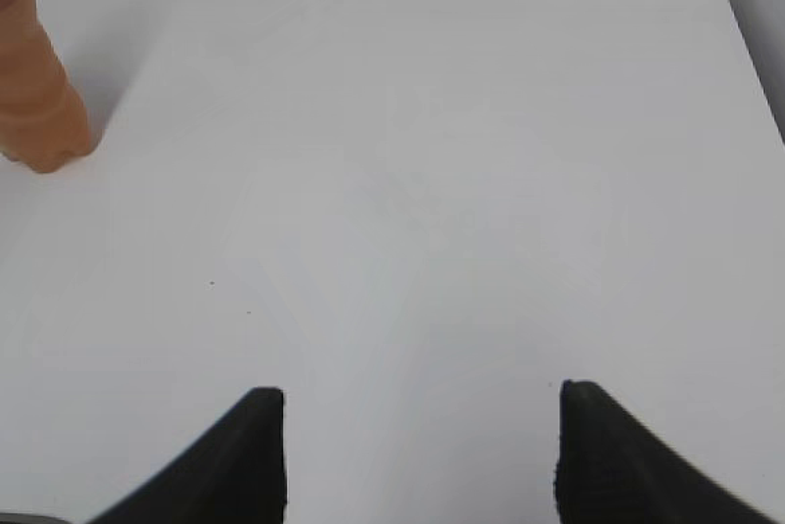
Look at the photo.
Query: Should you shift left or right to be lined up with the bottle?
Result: Left
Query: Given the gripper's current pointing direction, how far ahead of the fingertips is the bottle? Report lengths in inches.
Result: About 13 inches
